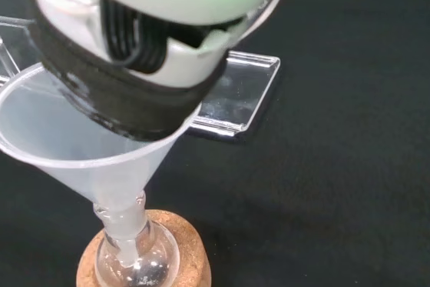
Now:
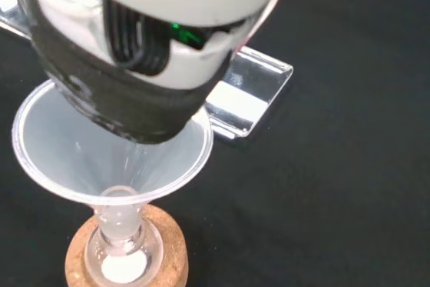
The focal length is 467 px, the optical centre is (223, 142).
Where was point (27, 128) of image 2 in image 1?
[5, 115]
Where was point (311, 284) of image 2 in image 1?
[344, 260]
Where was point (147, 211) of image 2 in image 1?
[156, 216]
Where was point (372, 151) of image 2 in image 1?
[378, 120]
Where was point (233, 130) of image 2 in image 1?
[231, 127]
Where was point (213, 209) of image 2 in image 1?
[225, 207]
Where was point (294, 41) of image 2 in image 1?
[275, 36]
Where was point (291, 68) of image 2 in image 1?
[278, 59]
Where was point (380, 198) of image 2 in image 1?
[396, 162]
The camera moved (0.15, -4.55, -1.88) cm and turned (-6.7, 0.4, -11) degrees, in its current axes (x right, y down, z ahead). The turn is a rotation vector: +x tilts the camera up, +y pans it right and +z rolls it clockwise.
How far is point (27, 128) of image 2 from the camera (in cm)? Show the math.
Same point in image 1: (5, 115)
Lens distortion: small
With the camera's turn undone = (5, 115) rotated by (6.7, -0.4, 11) degrees = (12, 17)
Shift in y = 17 − 128 = -111 px
Pixels from centre = 17 − 142 = -125 px
Depth = (focal length × move down − pixels from centre × move ahead) / shift = (467 × (-4.55) − (-125) × (-1.88)) / (-111) = (-2124.85 − 235) / (-111) = -2359.85 / (-111) = 21.3 cm
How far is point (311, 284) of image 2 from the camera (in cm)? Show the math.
Same point in image 1: (344, 260)
Lens distortion: small
With the camera's turn undone = (344, 260) rotated by (6.7, -0.4, 11) degrees = (319, 223)
Shift in y = 223 − 284 = -61 px
Pixels from centre = 223 − 142 = 81 px
Depth = (focal length × move down − pixels from centre × move ahead) / shift = (467 × (-4.55) − 81 × (-1.88)) / (-61) = (-2124.85 − (-152.28)) / (-61) = -1972.57 / (-61) = 32.3 cm
